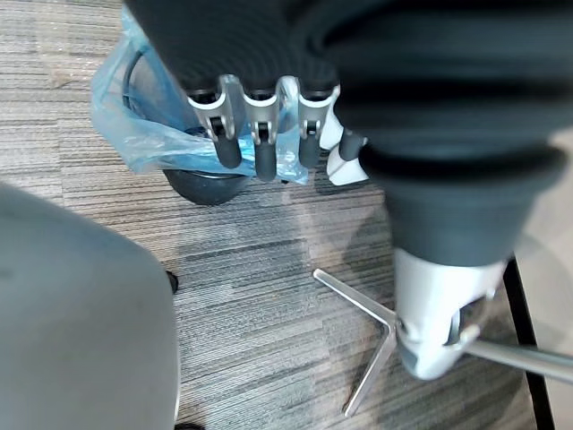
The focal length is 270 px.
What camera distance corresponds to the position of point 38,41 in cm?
51.7

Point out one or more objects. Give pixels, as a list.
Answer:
- crumpled blue bag [142, 135]

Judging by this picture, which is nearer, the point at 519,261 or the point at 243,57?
the point at 243,57

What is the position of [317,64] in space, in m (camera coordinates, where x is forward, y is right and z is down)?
(0.065, 0.005, -0.038)

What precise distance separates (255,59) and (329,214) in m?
0.62

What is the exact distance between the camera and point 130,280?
0.481ft

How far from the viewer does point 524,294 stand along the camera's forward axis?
76.1cm

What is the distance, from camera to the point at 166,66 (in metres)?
0.08

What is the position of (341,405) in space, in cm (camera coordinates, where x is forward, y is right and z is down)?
(61.3, 10.6, 41.3)

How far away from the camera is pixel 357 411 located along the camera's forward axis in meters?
0.62

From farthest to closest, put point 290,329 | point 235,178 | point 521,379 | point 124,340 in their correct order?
1. point 521,379
2. point 290,329
3. point 235,178
4. point 124,340

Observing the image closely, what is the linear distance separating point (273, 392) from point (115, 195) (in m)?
0.51

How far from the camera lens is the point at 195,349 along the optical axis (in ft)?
1.72

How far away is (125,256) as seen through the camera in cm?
15.4

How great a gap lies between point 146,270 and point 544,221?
90.6 centimetres

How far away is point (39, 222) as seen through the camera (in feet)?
0.41

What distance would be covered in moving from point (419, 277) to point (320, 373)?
63.3 cm

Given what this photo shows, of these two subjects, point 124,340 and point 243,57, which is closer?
point 243,57
